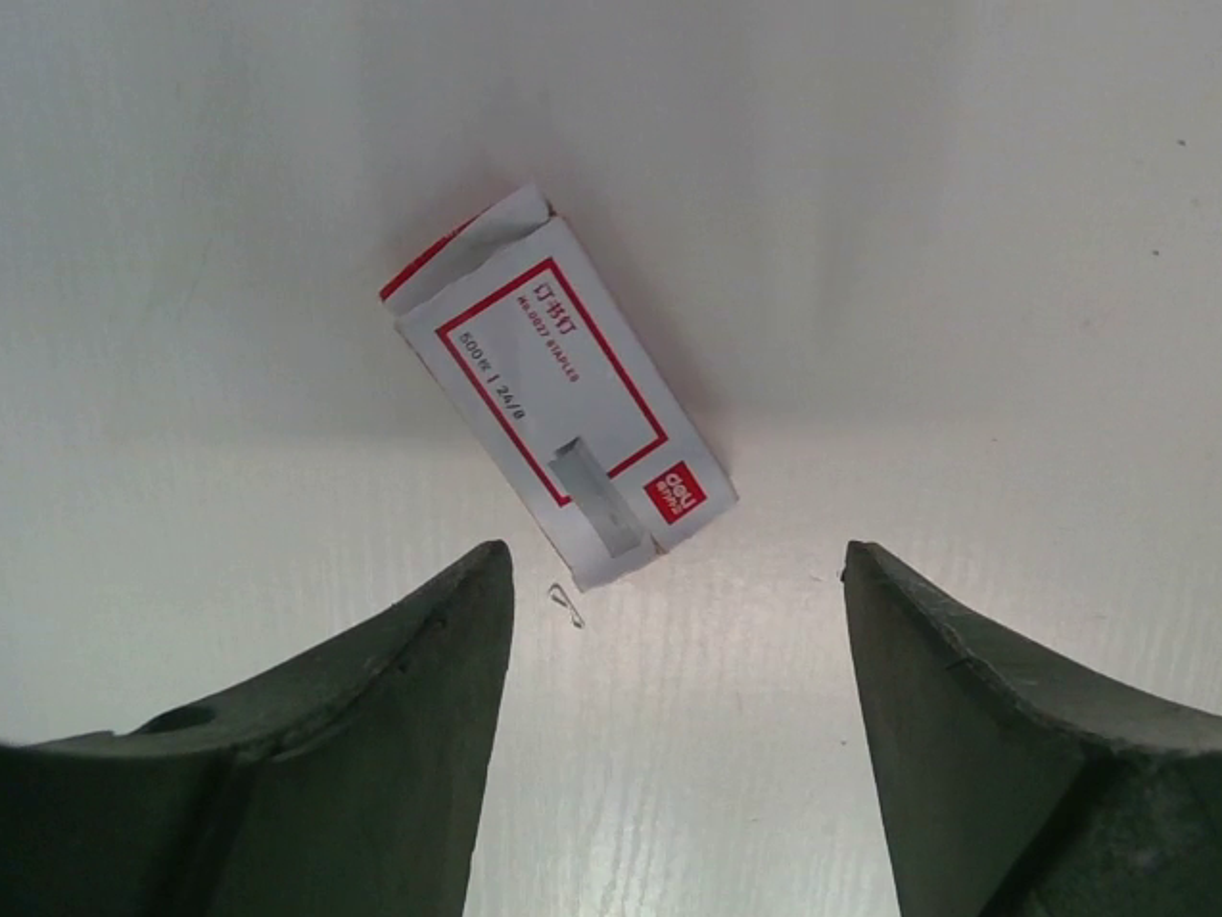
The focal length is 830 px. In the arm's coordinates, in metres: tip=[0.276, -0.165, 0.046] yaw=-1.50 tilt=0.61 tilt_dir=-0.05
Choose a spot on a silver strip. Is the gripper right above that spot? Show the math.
Silver strip: pixel (599, 495)
Going straight down, the gripper lands at: (669, 519)
Offset right in the image ≈ -0.015 m
Offset up in the image ≈ 0.005 m
Image right, in the arm's axes = (cos(yaw), sin(yaw)) = (cos(-1.50), sin(-1.50)) = (0.071, -0.997)
Image up, in the arm's axes = (-sin(yaw), cos(yaw)) = (0.997, 0.071)
Move = offset right × image right + offset up × image up = -0.015 × (0.071, -0.997) + 0.005 × (0.997, 0.071) = (0.004, 0.015) m
Goal = tip + move = (0.276, -0.165) + (0.004, 0.015) = (0.280, -0.150) m
Distance to move = √(0.004² + 0.015²) = 0.016 m
Lined up (within 0.02 m)? 0.016 < 0.02, so yes
